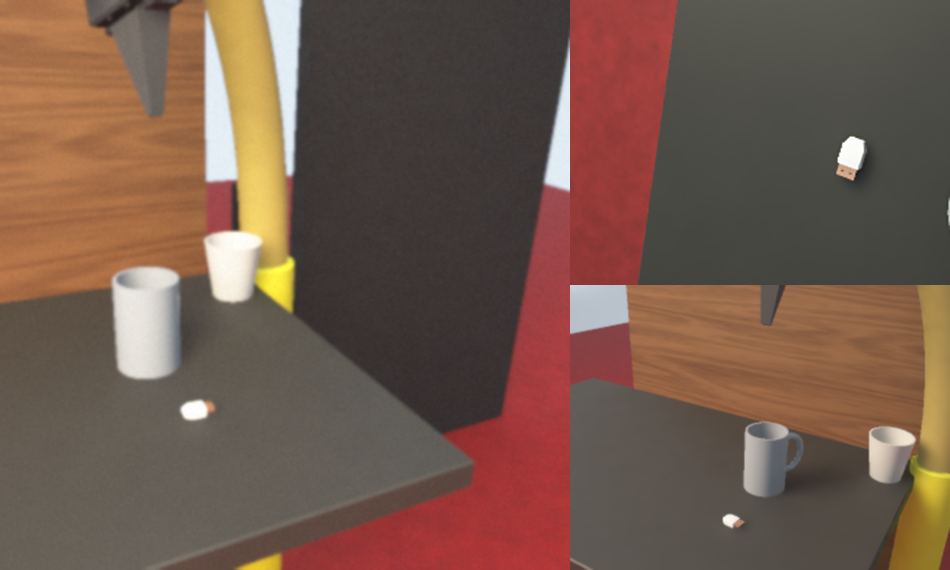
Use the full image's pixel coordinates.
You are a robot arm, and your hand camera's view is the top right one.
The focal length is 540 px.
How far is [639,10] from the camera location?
1.597 meters

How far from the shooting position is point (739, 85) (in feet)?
1.431

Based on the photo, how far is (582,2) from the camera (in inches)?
66.26

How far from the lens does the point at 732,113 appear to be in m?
0.441

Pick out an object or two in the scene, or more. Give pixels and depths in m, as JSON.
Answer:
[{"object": "plug", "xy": [851, 157], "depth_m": 0.390}]

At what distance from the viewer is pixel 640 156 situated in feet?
5.381
